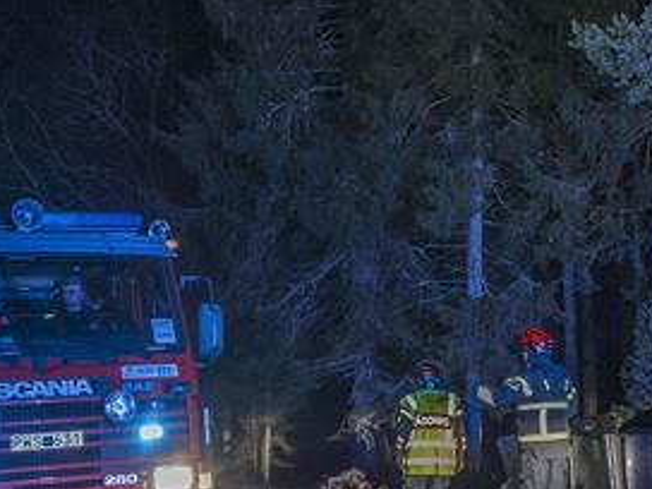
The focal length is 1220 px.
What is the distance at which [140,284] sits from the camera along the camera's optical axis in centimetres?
961

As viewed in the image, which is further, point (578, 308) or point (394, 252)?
point (578, 308)

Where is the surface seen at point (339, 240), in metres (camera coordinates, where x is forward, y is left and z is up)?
(17.09, -0.19, 0.05)

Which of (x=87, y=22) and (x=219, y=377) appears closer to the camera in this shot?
(x=219, y=377)

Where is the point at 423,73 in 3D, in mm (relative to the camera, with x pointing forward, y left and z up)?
(16741, -1335, 2339)

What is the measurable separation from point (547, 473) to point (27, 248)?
4.47 meters

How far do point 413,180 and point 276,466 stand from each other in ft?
19.6

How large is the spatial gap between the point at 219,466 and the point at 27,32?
10.3 metres

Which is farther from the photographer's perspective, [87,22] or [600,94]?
[87,22]

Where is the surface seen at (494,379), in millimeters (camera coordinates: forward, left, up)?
(16437, -2299, -1843)

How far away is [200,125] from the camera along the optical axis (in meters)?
18.1

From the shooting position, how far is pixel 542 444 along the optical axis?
9.88 m

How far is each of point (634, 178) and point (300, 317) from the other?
229 inches

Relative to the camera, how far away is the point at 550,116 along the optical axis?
17.5 metres

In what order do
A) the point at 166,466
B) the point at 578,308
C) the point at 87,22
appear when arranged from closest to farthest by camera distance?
the point at 166,466, the point at 87,22, the point at 578,308

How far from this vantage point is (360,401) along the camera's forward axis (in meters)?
17.1

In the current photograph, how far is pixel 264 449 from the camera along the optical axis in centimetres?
1897

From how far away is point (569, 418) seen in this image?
10046 millimetres

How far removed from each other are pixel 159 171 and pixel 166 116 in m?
1.21

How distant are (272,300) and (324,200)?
178 centimetres

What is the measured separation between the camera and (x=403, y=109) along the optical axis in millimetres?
16401

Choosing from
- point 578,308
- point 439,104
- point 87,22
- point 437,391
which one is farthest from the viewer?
point 578,308

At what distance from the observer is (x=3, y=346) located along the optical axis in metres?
8.78
